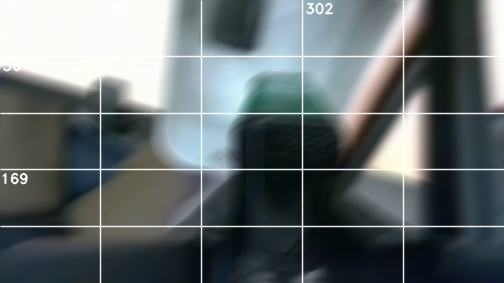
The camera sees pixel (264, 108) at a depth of 0.08m.
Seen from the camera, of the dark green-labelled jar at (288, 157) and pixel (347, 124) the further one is pixel (347, 124).
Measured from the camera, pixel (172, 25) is 0.14m away.
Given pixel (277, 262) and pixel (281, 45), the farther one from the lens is pixel (281, 45).
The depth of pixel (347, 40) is 0.22m.
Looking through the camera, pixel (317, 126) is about 0.07m away.
